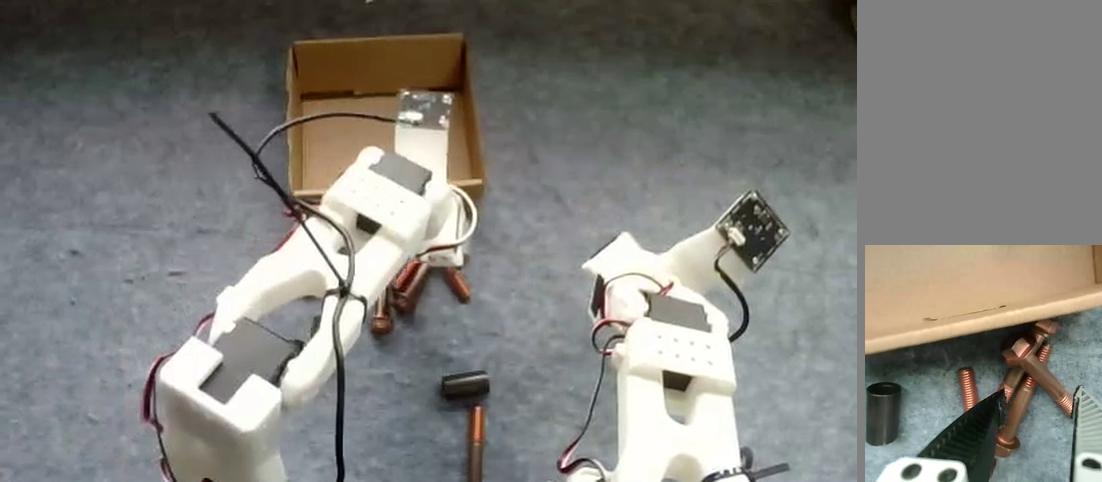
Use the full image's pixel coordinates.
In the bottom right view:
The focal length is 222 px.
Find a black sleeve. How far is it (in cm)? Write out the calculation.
Position in the image: (883, 413)
Opposite edges: (882, 444), (884, 382)
Span in the image = √((884 - 882)² + (444 - 382)²) = 62 px
Physical span ≈ 3.7 cm
Depth = focal length · physical span / span in the image = 222 · 3.7 / 62 = 13.2 cm
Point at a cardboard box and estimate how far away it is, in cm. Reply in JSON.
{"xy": [980, 284], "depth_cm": 12.2}
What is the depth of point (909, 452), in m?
0.151
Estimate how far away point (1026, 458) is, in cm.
15.5
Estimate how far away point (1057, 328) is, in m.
0.131
